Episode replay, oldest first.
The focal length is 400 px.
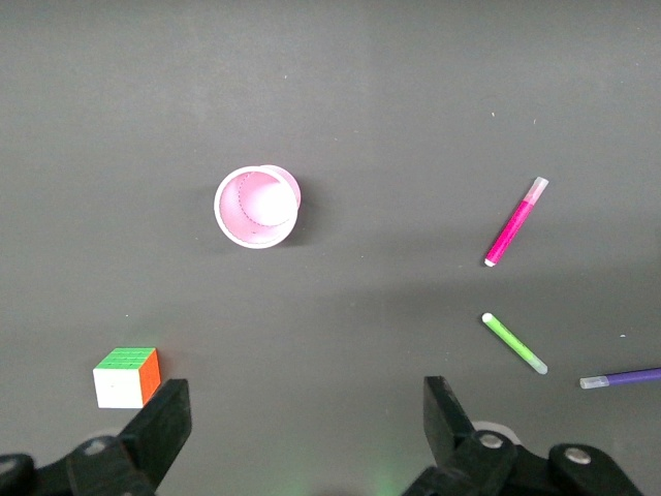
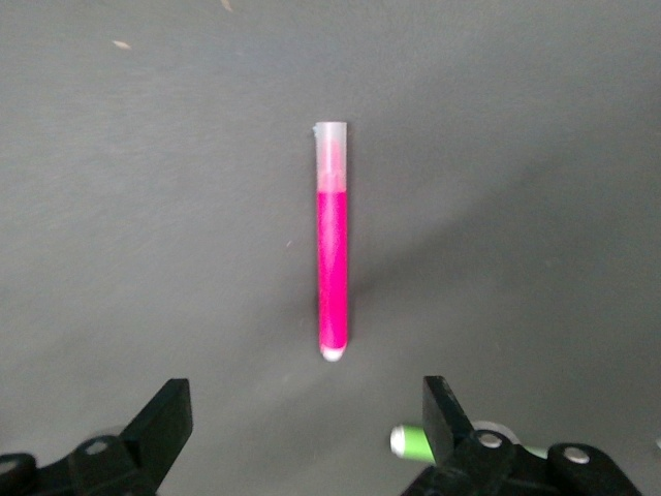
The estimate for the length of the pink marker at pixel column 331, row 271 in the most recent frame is 14cm.
